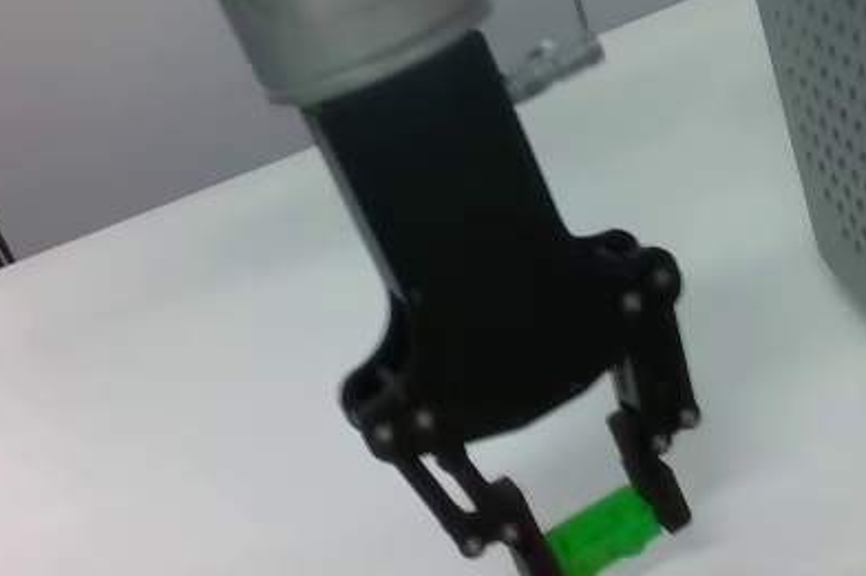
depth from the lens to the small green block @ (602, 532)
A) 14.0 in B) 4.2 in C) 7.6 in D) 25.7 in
A
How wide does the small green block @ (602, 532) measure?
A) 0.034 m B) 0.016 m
B
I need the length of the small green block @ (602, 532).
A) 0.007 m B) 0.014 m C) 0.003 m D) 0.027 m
D
